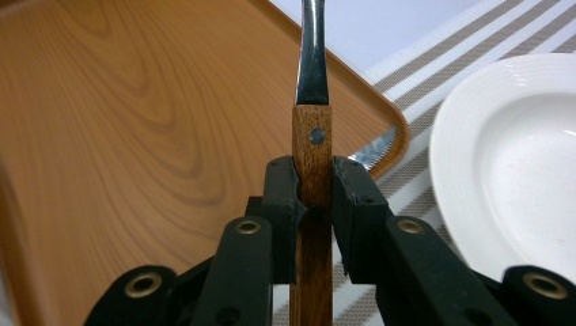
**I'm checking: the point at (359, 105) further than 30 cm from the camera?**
no

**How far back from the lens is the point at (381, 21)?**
28.5 cm

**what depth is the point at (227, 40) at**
27.2 cm

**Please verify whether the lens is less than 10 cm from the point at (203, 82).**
no

